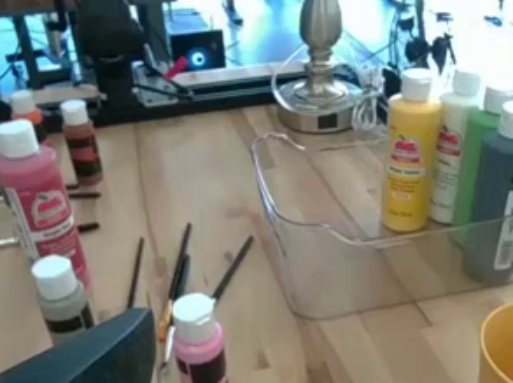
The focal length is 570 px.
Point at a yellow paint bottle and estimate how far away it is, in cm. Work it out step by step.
Location: (414, 109)
Opposite edges: (390, 148), (435, 152)
Apparent size = √((435 - 390)² + (152 - 148)²) = 45 px
Actual size ≈ 4.3 cm
Depth = focal length · actual size / apparent size = 570 · 4.3 / 45 = 54.5 cm
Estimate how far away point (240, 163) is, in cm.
73.2
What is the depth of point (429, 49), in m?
2.727
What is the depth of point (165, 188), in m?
0.684
